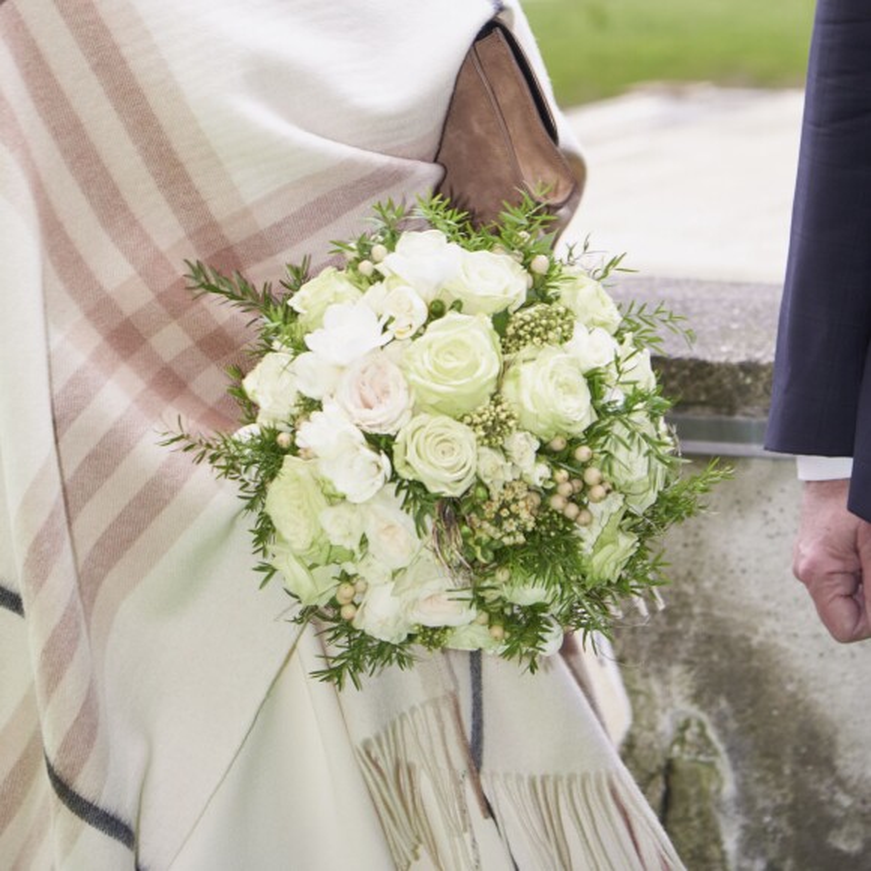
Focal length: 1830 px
Query: need width of the bridal bouquet
Measure in inches.
Result: 10.4 inches, roughly.
Query: How wide is the cream rose at [454, 364], for grasping purposes? Measure in inches.
Result: I'd say 2.3 inches.
Query: The green rose at [299, 508] — how long is it? Measure in inches.
Result: Roughly 2.3 inches at its longest.
Query: closer one? the bridal bouquet / the brown leather bag
Result: I'd say the bridal bouquet.
Query: What's the z-distance of the cream rose at [454, 364] from the camera? Measure in inches.
Result: Maybe 36.9 inches.
Query: Tell me the distance from the viewpoint to the green rose at [299, 508]. Measure in inches.
Result: Depth: 38.2 inches.
